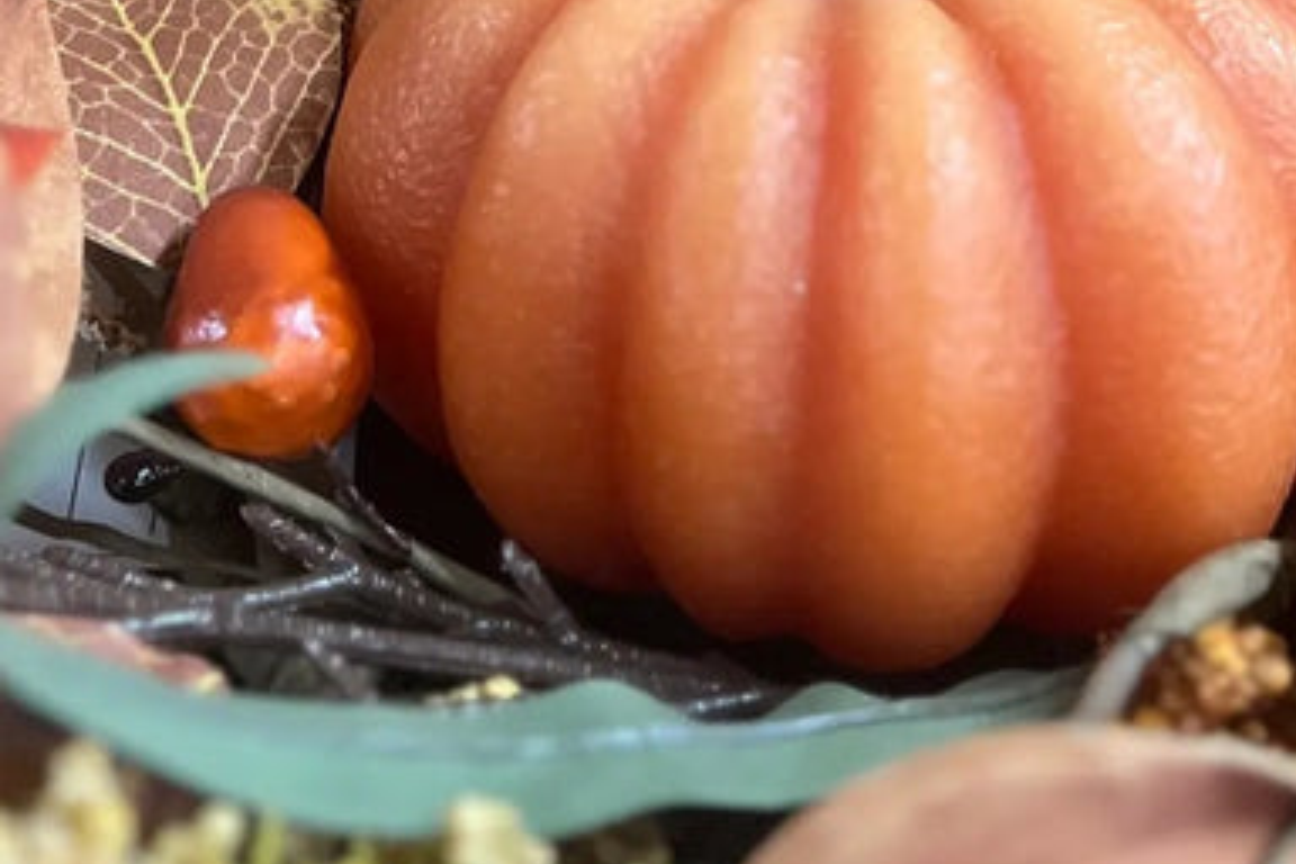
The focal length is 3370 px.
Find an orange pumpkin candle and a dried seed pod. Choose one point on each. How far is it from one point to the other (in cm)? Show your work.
Orange pumpkin candle: pixel (882, 200), depth ≈ 28.2 cm
Dried seed pod: pixel (271, 318), depth ≈ 29.3 cm
Offset across the image ≈ 5.4 cm
Depth offset = 29.3 − 28.2 = 1.1 cm
Distance = √(offset across the image² + depth offset²) = √(5.4² + 1.1²) = 5.5 cm
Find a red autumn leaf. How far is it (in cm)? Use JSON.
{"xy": [1061, 811], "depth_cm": 26.3}
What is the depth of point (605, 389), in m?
0.294
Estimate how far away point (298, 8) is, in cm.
33.3
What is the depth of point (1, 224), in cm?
26.4
